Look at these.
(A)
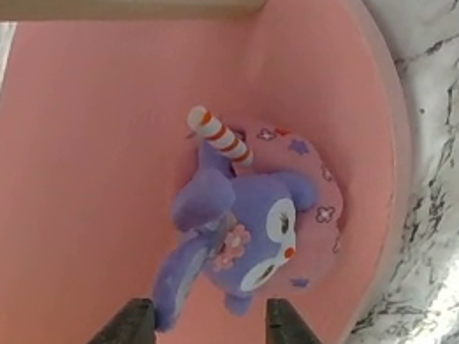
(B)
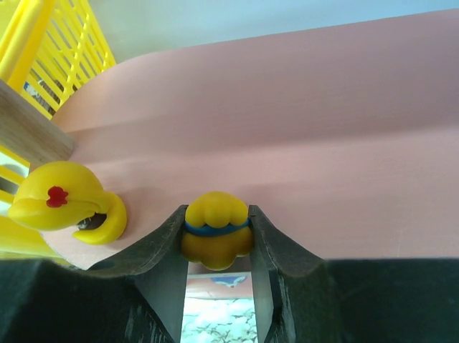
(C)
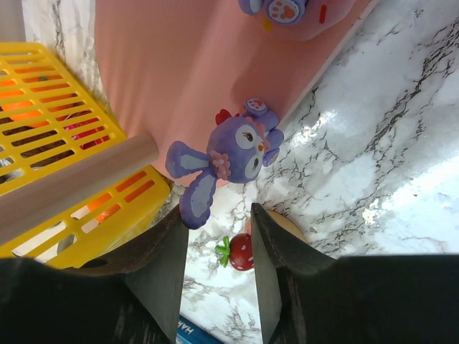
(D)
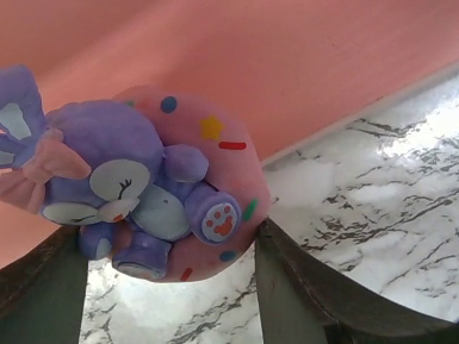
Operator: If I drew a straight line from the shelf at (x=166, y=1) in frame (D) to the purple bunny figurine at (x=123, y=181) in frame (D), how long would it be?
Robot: Approximately 89mm.
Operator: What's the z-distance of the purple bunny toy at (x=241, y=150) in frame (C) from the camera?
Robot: Approximately 136mm.
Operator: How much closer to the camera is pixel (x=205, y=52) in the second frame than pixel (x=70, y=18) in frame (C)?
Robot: 90mm.
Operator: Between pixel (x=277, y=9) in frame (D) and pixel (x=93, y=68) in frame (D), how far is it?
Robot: Approximately 73mm.
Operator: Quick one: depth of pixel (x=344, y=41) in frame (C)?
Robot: Approximately 134mm.
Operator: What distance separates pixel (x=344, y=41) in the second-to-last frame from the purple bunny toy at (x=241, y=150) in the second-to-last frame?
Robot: Approximately 73mm.
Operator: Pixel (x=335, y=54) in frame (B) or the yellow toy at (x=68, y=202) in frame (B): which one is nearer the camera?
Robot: The yellow toy at (x=68, y=202) in frame (B).
